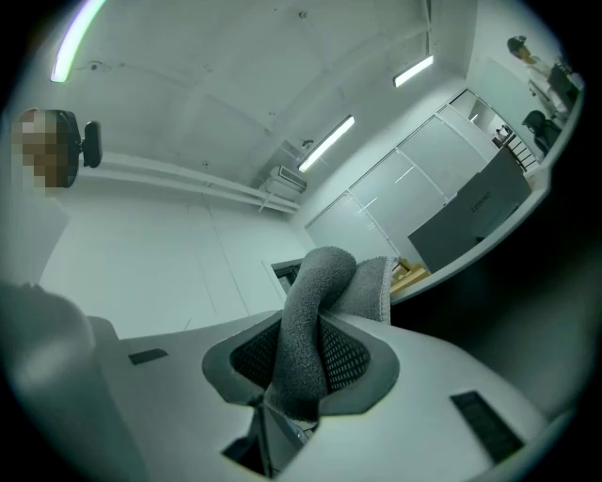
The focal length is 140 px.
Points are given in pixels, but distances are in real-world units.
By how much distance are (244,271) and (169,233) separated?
37.54 inches

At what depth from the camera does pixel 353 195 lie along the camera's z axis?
2.50m

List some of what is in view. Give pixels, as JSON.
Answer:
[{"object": "cloth", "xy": [315, 310]}]

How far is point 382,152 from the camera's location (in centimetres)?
216.1

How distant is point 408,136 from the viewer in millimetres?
1860

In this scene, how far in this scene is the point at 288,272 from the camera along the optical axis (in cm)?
267.0

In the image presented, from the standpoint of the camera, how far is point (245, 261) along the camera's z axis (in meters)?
1.75

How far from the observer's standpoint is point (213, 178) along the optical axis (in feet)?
5.03

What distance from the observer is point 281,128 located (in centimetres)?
209.6

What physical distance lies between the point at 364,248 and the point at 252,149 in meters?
2.64

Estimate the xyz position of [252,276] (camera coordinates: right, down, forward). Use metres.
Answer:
(-0.614, 0.458, 1.694)

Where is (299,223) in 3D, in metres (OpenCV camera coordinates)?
(-0.048, -0.360, 3.154)

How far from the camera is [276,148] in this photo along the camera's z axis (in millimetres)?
2353

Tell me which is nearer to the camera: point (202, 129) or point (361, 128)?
point (202, 129)

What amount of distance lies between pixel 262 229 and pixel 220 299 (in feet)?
4.75

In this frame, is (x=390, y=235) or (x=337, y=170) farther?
(x=337, y=170)

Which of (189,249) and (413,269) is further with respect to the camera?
(413,269)

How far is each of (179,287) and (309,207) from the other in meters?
2.63
